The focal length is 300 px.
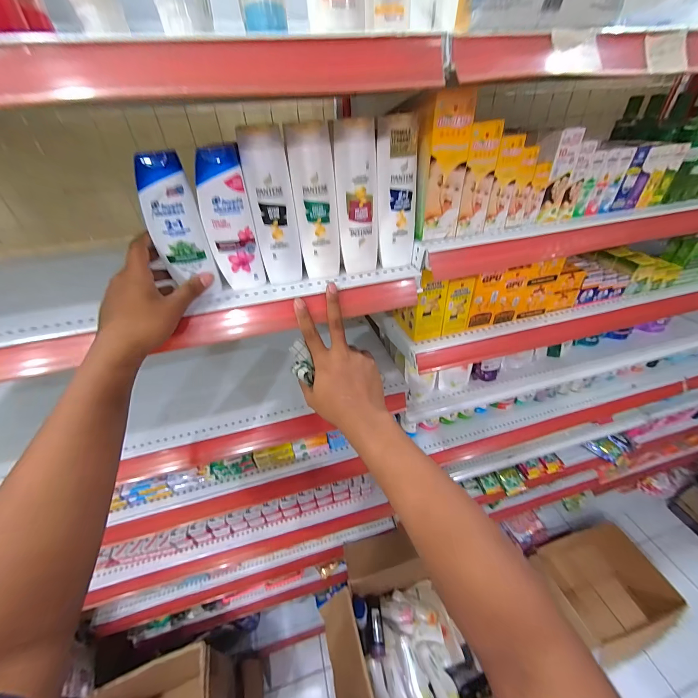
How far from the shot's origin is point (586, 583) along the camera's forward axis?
1301mm

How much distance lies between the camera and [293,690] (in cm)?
110.6

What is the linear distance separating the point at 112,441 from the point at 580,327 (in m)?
0.910

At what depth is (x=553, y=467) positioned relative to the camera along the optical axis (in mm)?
1034

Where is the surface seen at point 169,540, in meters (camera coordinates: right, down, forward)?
(-0.427, 0.456, 0.716)

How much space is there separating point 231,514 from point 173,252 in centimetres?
65.0

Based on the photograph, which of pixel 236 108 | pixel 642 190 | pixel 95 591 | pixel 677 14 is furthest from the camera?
pixel 95 591

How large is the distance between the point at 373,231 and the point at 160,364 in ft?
1.751

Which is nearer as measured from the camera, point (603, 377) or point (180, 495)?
point (180, 495)

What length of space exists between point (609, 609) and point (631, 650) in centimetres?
11.8

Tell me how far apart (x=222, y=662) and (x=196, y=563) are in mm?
402

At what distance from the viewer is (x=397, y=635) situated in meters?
0.850

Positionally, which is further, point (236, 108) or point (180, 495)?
point (180, 495)

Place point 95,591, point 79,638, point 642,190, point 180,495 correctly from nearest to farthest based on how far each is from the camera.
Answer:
point 642,190
point 180,495
point 95,591
point 79,638

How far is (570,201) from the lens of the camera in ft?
1.554

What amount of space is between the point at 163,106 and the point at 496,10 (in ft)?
1.751

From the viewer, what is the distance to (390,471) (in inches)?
12.92

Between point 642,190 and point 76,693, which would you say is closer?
point 642,190

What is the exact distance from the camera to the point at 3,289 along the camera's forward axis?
64.3 cm

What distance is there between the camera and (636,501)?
1.416 m

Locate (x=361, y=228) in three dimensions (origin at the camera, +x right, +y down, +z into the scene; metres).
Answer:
(0.016, -0.164, 0.408)

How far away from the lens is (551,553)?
4.587 ft

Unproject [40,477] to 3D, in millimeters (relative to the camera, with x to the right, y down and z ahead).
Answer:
(-262, 109, 255)
